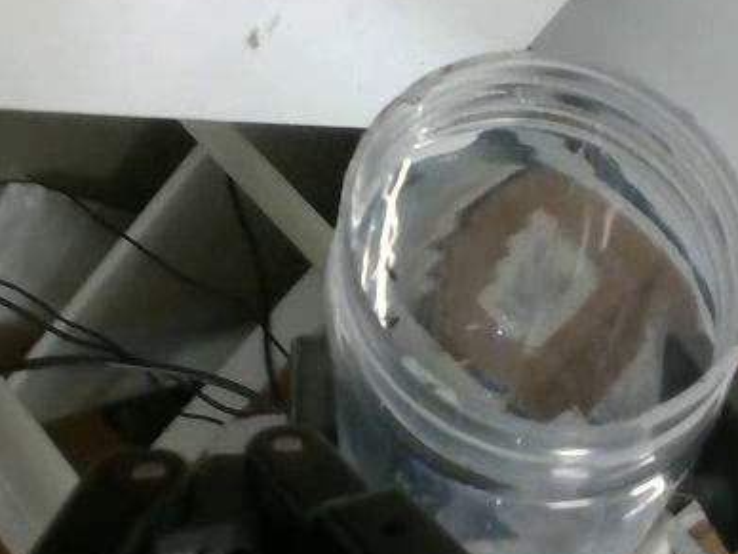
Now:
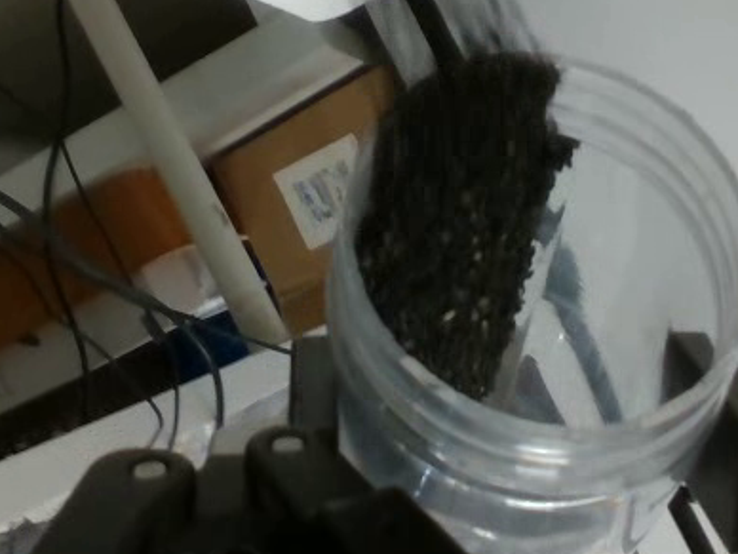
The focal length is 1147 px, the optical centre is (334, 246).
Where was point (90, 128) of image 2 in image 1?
[286, 299]
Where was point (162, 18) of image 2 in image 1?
[330, 180]
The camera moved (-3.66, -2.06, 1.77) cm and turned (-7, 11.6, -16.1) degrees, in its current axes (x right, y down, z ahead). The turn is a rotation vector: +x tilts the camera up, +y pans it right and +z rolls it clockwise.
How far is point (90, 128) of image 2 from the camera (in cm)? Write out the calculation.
In image 1: (286, 299)
Lens distortion: small
Without the rotation = (286, 299) rotated by (7, -11.6, 16.1) degrees = (57, 110)
Disparity in x = 57 - 90 = -33 px
Pixels from centre = 57 - 334 = -277 px
Depth = (focal length * move right - pixels from centre * move ahead) / disparity = (1147 * (-3.66) - (-277) * 1.77) / (-33) = (-4198.02 - (-490.29)) / (-33) = -3707.73 / (-33) = 112.4 cm
